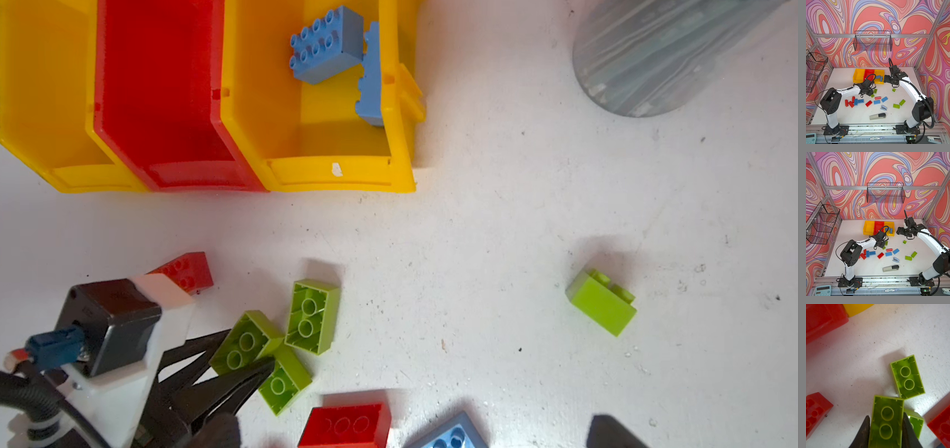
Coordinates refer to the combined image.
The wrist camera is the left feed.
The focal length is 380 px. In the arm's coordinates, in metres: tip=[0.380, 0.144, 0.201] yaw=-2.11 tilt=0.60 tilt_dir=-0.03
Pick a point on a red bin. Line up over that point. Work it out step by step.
Red bin: at (155, 53)
Spot straight below the gripper: (486, 308)
Offset right in the image ≈ -0.271 m
Offset up in the image ≈ 0.199 m
Image right, in the arm's axes = (cos(yaw), sin(yaw)) = (cos(-2.11), sin(-2.11)) = (-0.513, -0.858)
Image up, in the arm's axes = (-sin(yaw), cos(yaw)) = (0.858, -0.513)
Move = offset right × image right + offset up × image up = -0.271 × (-0.513, -0.858) + 0.199 × (0.858, -0.513) = (0.310, 0.130) m
Target = tip + move = (0.380, 0.144) + (0.310, 0.130) = (0.690, 0.274) m
Distance to move = √(0.310² + 0.130²) = 0.336 m
Lined up before moving (within 0.02 m)? 0.336 ≥ 0.02, so no
